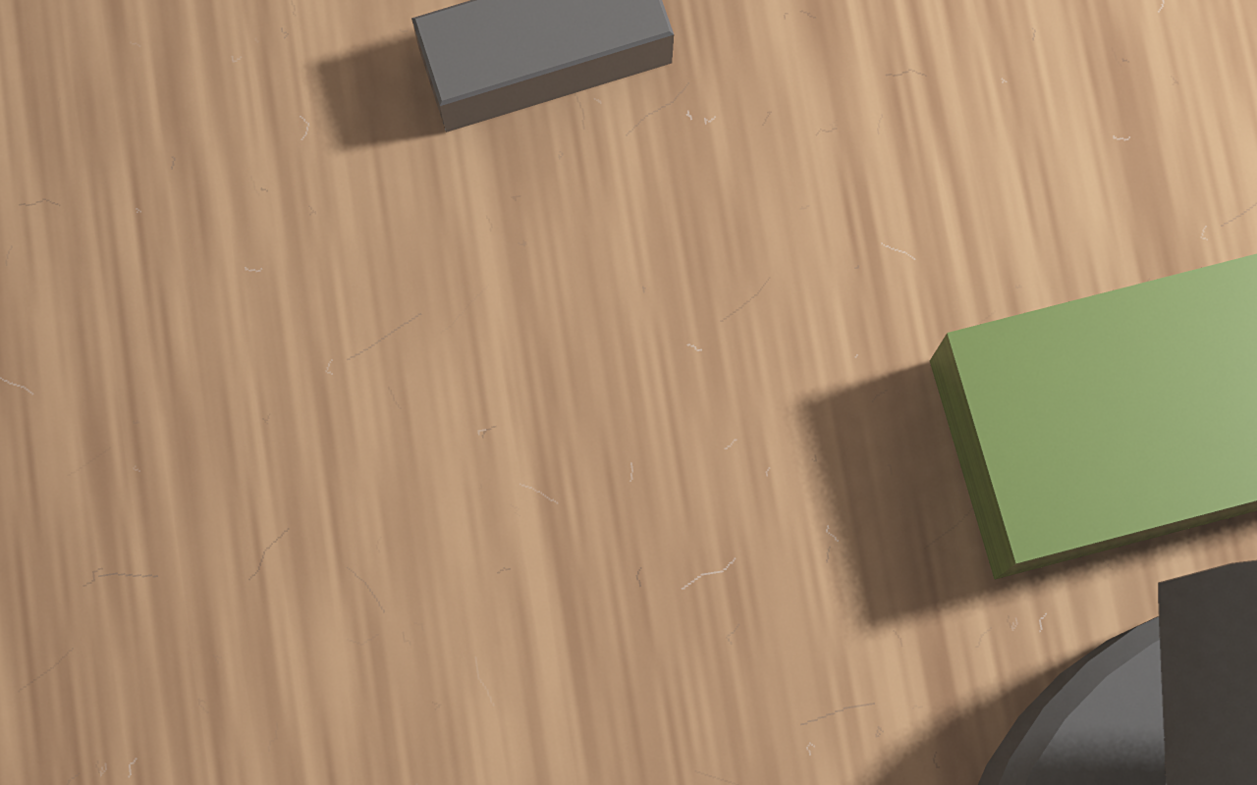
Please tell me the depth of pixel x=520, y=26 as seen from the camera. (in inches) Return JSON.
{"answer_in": 18.3}
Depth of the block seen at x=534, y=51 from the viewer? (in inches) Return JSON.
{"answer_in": 18.3}
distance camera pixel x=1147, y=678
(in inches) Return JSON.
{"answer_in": 16.6}
